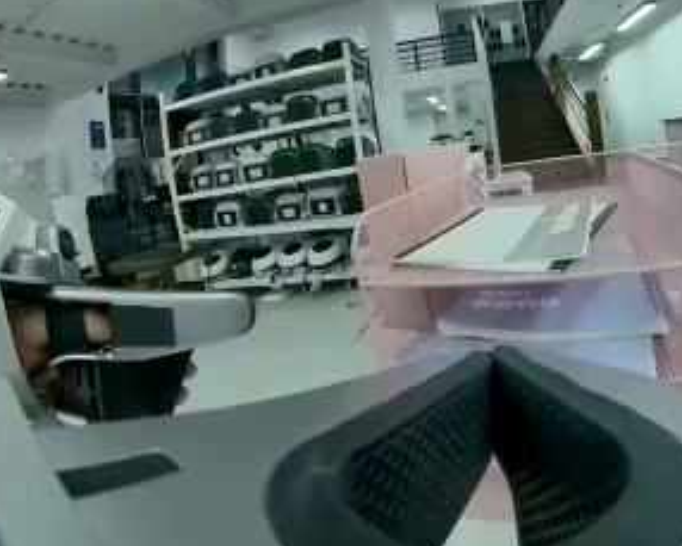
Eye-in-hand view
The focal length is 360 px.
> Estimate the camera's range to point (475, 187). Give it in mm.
502 mm
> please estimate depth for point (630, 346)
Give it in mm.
199 mm
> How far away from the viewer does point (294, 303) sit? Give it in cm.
327.4 cm
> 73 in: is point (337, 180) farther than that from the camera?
yep
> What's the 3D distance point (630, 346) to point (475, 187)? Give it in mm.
357 mm
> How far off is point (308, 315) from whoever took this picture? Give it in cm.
296.9 cm
